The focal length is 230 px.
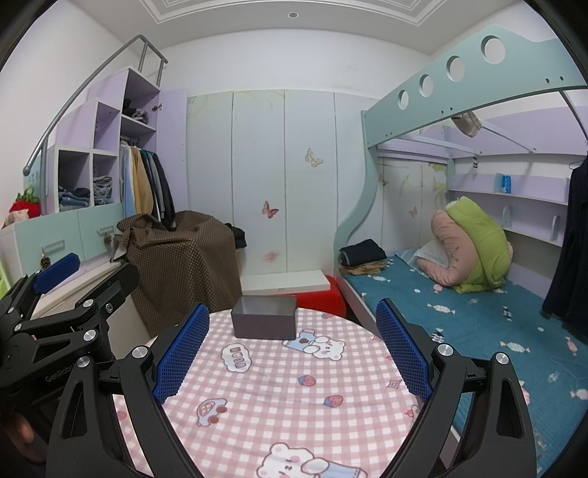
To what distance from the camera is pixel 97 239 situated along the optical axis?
82.1 centimetres

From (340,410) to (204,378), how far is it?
0.253 metres

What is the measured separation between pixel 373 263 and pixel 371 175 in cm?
71.0

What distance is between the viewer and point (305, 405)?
29.9cm

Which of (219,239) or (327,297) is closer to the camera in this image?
(219,239)

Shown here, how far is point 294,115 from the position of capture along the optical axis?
1575 mm

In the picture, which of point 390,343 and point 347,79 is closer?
point 390,343

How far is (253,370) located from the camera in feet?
1.275

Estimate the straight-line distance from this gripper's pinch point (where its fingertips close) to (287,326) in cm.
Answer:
37.3

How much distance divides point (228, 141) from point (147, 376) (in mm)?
1785

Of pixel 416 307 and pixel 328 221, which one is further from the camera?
pixel 328 221

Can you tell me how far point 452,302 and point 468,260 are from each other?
289 mm

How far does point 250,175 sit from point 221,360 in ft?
4.824

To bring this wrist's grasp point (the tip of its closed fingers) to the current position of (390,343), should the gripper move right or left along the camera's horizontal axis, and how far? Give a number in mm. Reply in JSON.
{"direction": "right", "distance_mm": 49}

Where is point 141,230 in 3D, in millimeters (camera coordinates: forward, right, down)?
(1043, -797, -77)

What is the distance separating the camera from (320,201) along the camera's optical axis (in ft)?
5.716

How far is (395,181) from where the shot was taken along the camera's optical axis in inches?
68.24

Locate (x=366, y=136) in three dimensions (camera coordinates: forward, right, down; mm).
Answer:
(1613, 628, -877)

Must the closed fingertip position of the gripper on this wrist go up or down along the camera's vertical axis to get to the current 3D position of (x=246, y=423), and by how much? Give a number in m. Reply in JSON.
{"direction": "down", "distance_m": 0.235}

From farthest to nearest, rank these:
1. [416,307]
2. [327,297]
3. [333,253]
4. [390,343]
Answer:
[333,253], [327,297], [416,307], [390,343]

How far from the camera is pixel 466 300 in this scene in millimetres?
1009

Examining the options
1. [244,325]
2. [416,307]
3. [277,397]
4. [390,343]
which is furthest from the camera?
[416,307]

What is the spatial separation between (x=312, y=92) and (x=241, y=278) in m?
1.623

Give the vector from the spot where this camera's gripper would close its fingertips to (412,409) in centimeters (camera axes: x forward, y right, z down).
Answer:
(12.0, 19.5, 22.4)

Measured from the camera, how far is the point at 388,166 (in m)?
1.698

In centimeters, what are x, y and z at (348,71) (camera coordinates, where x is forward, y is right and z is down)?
(152.3, 52.7, -153.1)

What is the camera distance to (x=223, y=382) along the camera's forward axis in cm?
35.2
